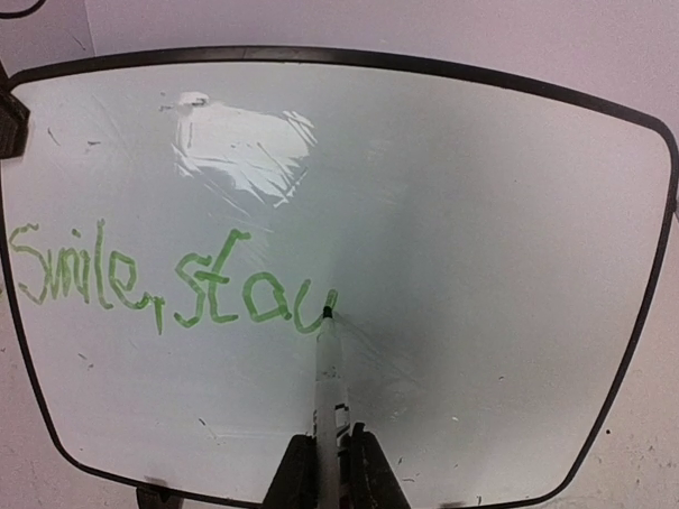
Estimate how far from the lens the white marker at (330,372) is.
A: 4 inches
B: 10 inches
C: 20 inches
A
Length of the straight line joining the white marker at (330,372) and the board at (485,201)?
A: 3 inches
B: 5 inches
A
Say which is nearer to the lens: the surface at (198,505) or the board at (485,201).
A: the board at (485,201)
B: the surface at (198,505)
A
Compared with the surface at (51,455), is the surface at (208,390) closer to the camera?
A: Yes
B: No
A
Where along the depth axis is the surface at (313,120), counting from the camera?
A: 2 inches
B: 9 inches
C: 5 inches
C
